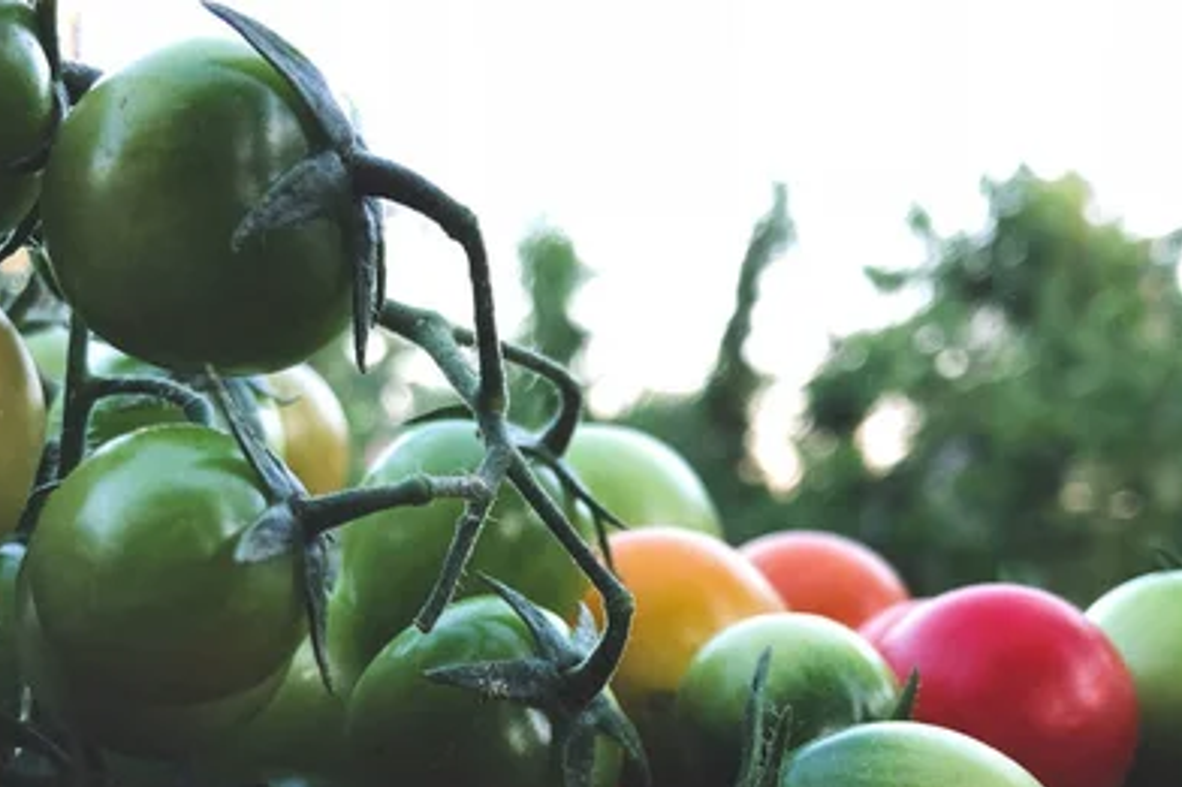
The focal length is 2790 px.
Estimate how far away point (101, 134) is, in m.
0.22
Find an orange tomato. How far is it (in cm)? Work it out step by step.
Pixel: (827, 574)
Edges: (743, 547), (906, 598)
Span in the image = √((906 - 743)² + (598 - 547)²) = 171 px
Actual span ≈ 2.2 cm
Depth = focal length · actual span / span in the image = 2790 · 2.2 / 171 = 35.9 cm
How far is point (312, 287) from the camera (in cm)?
22.0
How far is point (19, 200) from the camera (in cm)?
22.9
